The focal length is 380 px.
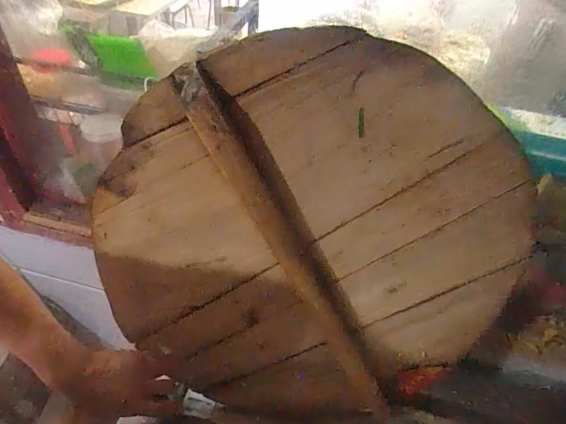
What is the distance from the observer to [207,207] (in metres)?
0.46

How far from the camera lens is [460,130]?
0.42m

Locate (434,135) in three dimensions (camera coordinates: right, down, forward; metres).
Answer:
(0.166, -0.084, 0.420)

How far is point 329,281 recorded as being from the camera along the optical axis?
19.90 inches

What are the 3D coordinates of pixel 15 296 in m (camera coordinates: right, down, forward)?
(-0.310, 0.098, 0.422)

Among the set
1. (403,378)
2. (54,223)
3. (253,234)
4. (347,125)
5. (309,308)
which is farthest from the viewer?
(54,223)

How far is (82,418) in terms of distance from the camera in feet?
1.63

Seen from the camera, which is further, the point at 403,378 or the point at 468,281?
the point at 403,378

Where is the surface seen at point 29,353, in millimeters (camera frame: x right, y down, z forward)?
(-295, 164, 425)

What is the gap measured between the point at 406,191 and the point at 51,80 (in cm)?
65.2

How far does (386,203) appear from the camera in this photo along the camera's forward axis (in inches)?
18.00

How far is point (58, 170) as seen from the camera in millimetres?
680

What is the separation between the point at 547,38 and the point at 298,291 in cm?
54.6

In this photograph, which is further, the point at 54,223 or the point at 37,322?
the point at 54,223

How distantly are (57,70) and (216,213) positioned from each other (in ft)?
1.51

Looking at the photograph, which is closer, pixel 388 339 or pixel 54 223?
pixel 388 339

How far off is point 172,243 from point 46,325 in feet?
0.57

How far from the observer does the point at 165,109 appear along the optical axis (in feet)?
1.27

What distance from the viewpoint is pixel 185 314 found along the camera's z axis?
53.6cm

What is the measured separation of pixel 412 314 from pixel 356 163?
9.19 inches

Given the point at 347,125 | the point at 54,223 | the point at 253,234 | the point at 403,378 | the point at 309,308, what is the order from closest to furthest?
the point at 347,125 < the point at 253,234 < the point at 309,308 < the point at 403,378 < the point at 54,223

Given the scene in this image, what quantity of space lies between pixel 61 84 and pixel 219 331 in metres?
0.53

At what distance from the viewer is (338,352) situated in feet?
1.82
